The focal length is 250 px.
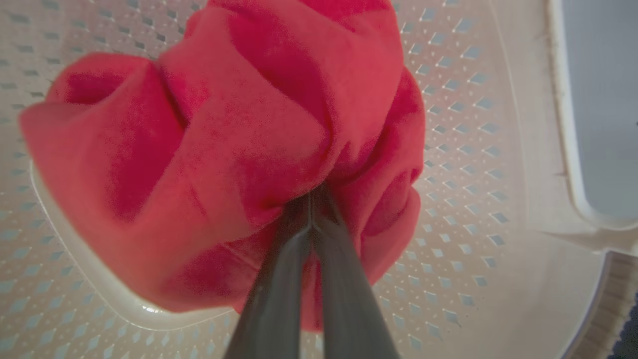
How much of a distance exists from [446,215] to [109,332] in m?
0.25

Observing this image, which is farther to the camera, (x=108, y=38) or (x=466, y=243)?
(x=466, y=243)

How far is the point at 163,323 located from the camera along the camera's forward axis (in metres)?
0.19

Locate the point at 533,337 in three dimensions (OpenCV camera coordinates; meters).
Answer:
(0.109, 0.082, 0.118)

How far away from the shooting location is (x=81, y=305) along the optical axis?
0.15 meters

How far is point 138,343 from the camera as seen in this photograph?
0.555 feet

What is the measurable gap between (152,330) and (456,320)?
0.704 ft

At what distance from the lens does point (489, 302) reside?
0.463 ft

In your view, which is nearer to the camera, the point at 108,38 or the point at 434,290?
the point at 108,38

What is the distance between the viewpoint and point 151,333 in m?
0.18

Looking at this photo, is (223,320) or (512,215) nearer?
(512,215)

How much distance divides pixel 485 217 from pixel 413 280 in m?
0.07

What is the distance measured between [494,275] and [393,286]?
0.219ft

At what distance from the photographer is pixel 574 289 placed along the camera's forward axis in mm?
112

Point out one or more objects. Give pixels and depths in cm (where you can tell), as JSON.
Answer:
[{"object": "basket", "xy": [473, 150], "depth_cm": 15.6}, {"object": "clothes", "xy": [224, 150]}]

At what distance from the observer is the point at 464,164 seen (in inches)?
6.51

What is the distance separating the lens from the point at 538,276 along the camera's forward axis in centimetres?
12.8

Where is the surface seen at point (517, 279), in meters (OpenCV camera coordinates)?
(0.113, 0.060, 0.136)
